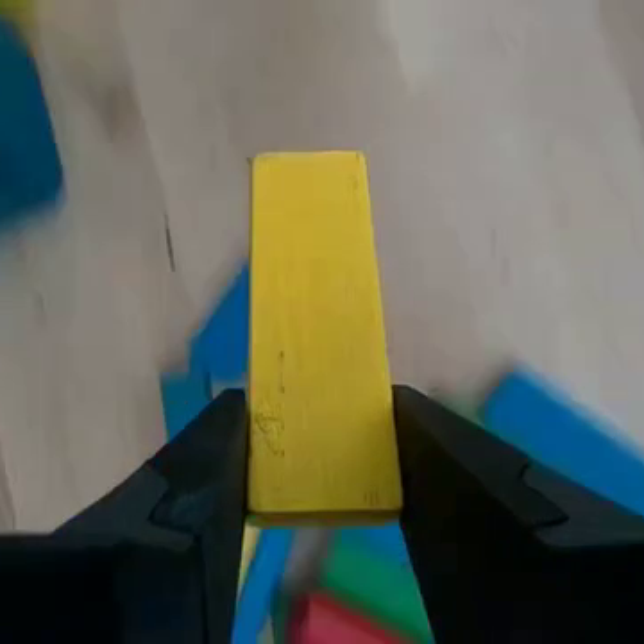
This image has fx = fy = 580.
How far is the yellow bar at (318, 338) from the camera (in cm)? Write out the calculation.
Physical span ≈ 2.3 cm
Opposite edges: (251, 338), (383, 338)
Apparent span = 383 - 251 = 132 px
Depth = focal length × physical span / apparent span = 580 × 2.3 / 132 = 10.1 cm
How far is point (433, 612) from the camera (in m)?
0.081
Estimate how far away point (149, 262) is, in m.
0.332
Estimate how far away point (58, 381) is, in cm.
34.3
